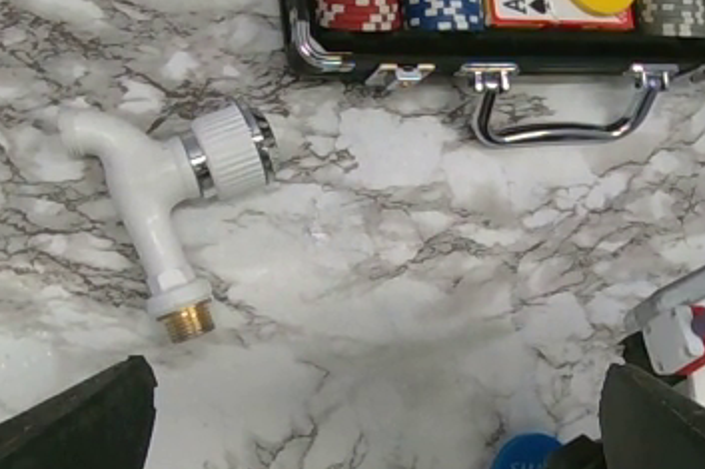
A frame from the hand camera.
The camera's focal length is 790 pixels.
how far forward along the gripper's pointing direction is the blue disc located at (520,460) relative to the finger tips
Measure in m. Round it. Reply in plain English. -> In the gripper's forward direction, the gap from the tips to the blue disc located at (520,460) measures 0.11 metres.
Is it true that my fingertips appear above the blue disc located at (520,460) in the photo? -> Yes.
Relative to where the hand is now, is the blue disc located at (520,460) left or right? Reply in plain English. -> For alignment with the blue disc located at (520,460), the direction of travel is right.
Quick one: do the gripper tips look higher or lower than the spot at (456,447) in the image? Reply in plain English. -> The gripper tips are higher in the image.
